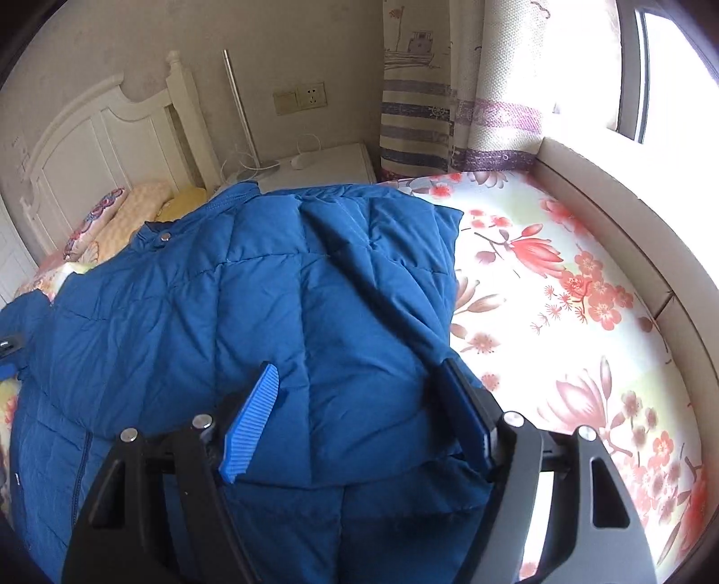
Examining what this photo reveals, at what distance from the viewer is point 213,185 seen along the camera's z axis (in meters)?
0.868

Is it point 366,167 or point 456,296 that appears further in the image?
point 366,167

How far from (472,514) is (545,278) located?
17.0 centimetres

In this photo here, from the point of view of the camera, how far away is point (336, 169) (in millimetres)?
715

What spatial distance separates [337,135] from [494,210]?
792 mm

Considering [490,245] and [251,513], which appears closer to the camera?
[251,513]

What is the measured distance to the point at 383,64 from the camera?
2.172ft

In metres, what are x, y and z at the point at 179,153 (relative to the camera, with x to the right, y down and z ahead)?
(-0.666, -0.525, 0.764)

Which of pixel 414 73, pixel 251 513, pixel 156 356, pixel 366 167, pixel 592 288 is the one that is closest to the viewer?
pixel 251 513

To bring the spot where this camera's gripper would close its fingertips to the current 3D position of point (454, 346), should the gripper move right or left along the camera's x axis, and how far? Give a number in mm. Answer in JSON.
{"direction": "right", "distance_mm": 54}

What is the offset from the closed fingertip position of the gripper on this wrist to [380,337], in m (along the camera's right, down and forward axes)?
(0.009, -0.017, -0.003)

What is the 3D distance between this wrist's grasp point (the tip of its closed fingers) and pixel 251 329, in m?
0.060

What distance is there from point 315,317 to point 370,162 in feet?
2.351

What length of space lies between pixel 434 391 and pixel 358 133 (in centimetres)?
94.7

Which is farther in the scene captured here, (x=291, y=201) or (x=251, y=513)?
(x=291, y=201)

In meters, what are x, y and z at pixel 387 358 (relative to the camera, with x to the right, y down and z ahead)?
(0.012, 0.028, 0.120)

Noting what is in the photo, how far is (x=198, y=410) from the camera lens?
0.112m

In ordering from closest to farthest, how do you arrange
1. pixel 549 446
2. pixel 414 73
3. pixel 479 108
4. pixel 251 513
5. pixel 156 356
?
pixel 549 446 → pixel 251 513 → pixel 156 356 → pixel 479 108 → pixel 414 73

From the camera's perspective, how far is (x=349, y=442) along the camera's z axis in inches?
3.88

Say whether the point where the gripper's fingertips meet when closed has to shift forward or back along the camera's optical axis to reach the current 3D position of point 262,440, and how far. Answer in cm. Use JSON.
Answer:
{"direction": "back", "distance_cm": 2.8}

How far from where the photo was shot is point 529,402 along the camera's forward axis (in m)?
0.121

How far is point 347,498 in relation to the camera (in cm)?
8.5

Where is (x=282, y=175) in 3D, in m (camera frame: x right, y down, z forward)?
(-0.228, -0.357, 0.749)

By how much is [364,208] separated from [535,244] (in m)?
0.148

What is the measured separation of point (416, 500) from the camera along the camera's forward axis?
0.265ft

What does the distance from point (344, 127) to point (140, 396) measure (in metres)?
0.952

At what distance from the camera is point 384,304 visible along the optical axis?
0.439 ft
